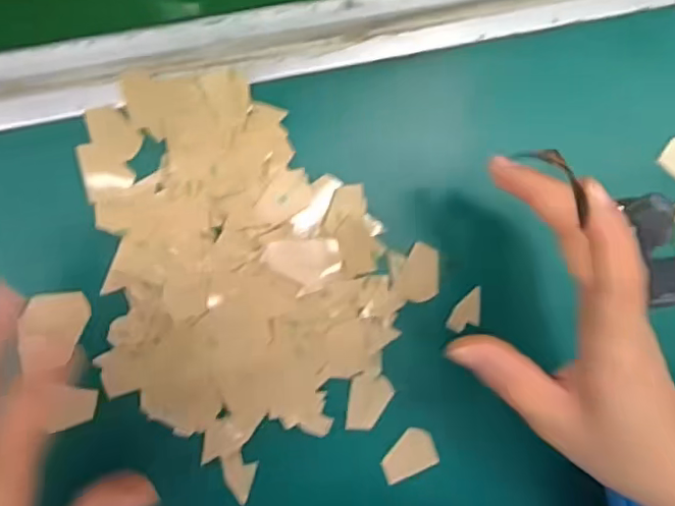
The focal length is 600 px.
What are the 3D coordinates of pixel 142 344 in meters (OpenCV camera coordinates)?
(-0.100, 0.045, 0.310)

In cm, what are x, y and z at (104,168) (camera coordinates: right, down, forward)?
(-11.9, -4.4, 30.0)

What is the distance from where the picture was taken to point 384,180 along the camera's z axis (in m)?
0.33

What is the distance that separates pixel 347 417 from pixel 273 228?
0.11m

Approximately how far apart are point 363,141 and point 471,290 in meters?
0.10

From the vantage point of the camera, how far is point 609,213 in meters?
0.20

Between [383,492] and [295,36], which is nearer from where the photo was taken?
[295,36]

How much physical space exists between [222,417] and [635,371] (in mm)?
197

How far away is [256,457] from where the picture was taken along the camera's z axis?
0.33m

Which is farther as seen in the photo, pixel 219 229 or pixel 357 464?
pixel 357 464

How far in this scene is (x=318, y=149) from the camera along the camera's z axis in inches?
12.52

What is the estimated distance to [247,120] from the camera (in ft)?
1.00

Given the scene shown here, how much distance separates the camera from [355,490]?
1.124ft

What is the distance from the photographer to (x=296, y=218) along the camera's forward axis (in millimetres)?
313

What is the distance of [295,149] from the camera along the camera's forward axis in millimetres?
314

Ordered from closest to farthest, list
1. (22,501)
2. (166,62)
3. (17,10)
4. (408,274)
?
(22,501) < (166,62) < (408,274) < (17,10)

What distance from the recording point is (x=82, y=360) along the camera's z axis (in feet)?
1.02

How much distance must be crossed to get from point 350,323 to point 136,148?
144mm

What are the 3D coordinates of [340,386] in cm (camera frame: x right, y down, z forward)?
(0.0, 7.0, 33.3)

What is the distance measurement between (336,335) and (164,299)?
9.1cm

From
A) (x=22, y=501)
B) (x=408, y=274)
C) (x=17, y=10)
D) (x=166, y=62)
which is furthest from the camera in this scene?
(x=17, y=10)

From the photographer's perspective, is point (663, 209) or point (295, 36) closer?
point (295, 36)

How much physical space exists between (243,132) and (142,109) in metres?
0.05
